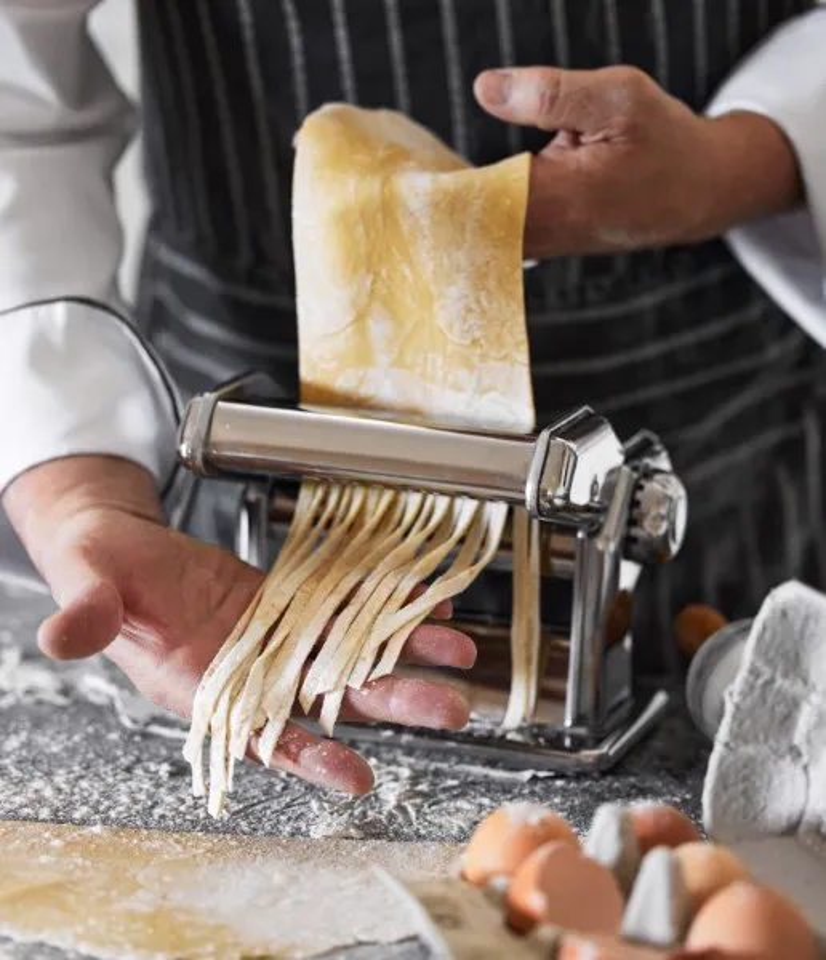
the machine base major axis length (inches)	7.1
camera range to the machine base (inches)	52.1
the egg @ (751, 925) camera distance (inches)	40.0
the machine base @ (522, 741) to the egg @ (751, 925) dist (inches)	12.7
